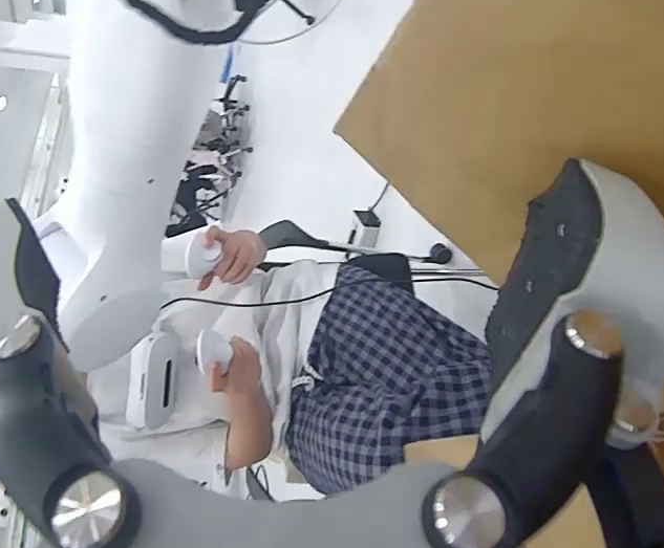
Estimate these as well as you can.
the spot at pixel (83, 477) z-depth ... 2.5 inches
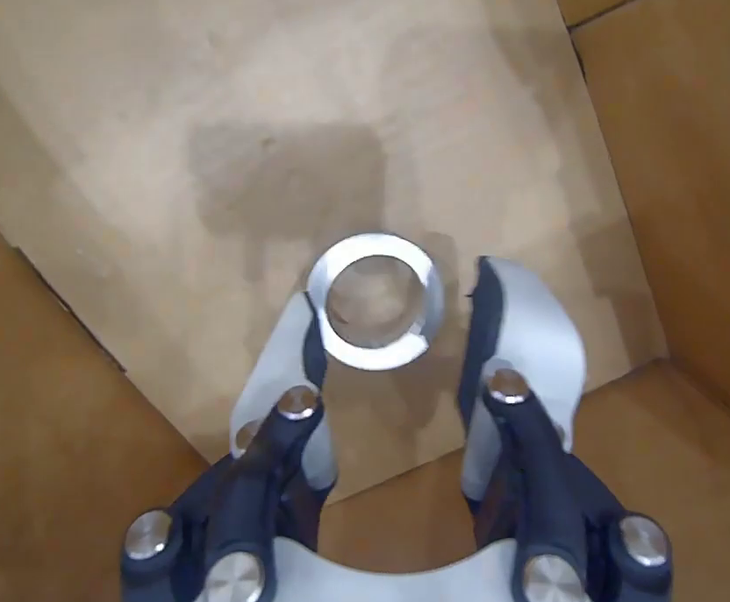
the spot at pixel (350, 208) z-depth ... 6.2 inches
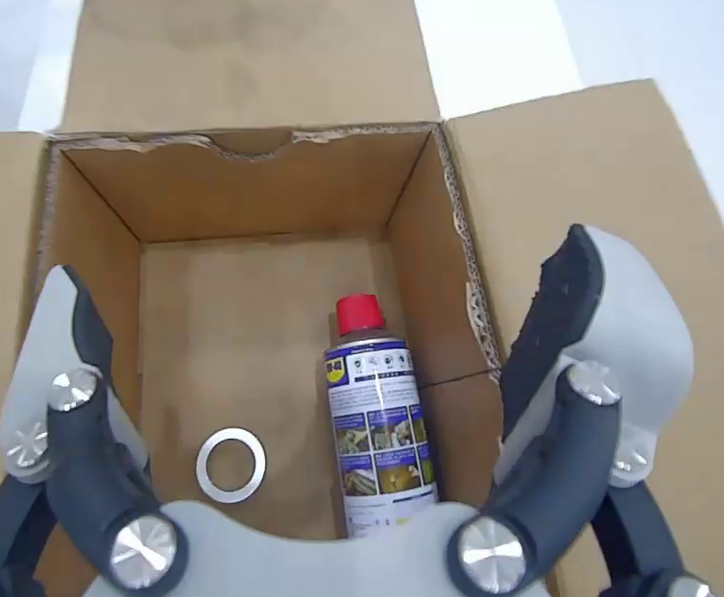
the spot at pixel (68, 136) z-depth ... 9.4 inches
